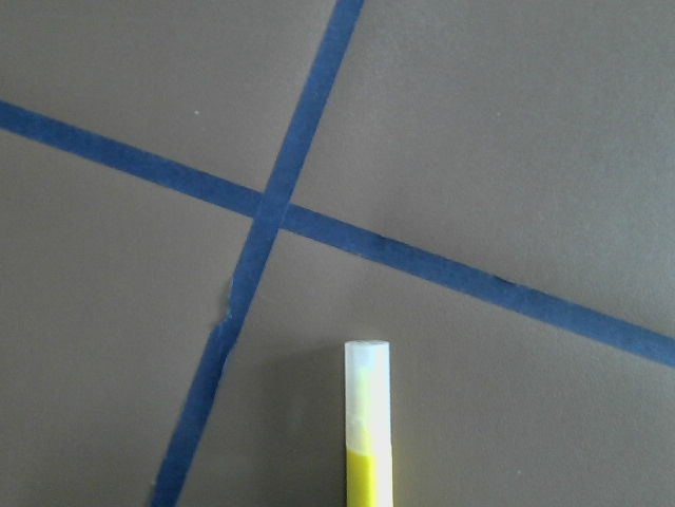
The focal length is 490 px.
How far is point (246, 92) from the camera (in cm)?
18.4
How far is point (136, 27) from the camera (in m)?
0.186
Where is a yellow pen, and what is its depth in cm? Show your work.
Pixel: (366, 358)
Endpoints: (346, 424), (389, 423)
Apparent size = sqrt((389 - 346)^2 + (424 - 423)^2) = 43 px
Real size: about 1.5 cm
Distance = focal length * real size / apparent size = 490 * 1.5 / 43 = 17.1 cm
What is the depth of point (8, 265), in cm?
18.0
